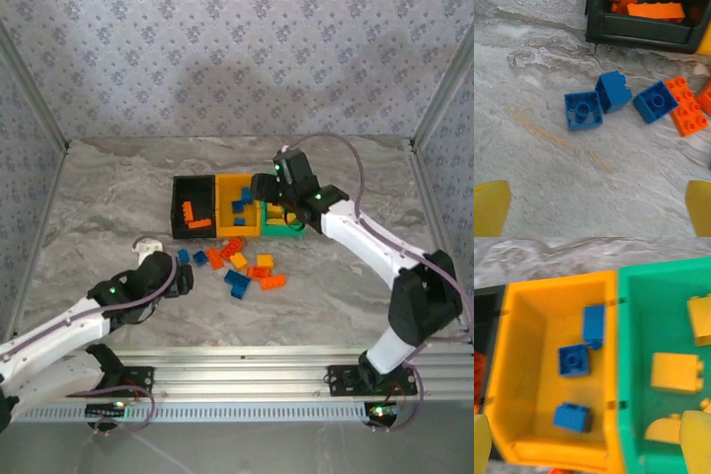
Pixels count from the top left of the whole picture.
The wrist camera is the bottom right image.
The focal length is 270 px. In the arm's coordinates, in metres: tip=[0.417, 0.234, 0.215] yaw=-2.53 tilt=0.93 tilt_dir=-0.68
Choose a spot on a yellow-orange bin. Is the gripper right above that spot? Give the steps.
Yellow-orange bin: pixel (523, 386)
Going straight down, the gripper lands at: (650, 438)
Offset right in the picture ~ -0.126 m
Offset up in the picture ~ 0.055 m
Picture right, in the arm's axes = (cos(yaw), sin(yaw)) = (cos(-2.53), sin(-2.53)) = (-0.819, -0.574)
Picture up, in the arm's axes = (-sin(yaw), cos(yaw)) = (0.574, -0.819)
Move = offset right * picture right + offset up * picture up = -0.126 * (-0.819, -0.574) + 0.055 * (0.574, -0.819) = (0.135, 0.027) m
Target = tip + move = (0.417, 0.234) + (0.135, 0.027) = (0.552, 0.261) m
Length of the move = sqrt(0.135**2 + 0.027**2) = 0.138 m
Lined up (within 0.02 m)? 0.138 >= 0.02, so no
